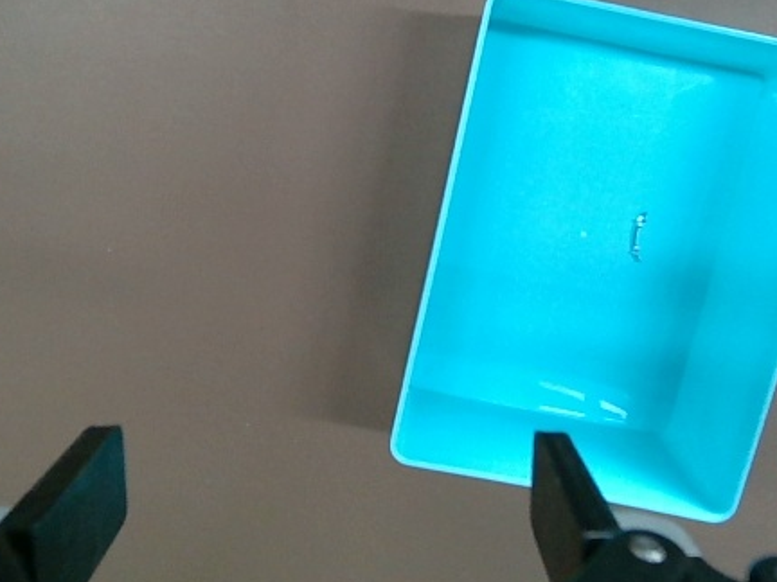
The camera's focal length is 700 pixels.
The estimated depth of the bin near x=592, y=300 from the camera is 0.55 m.
The sideways correction needed to align the end effector with the bin is 0.18 m right.
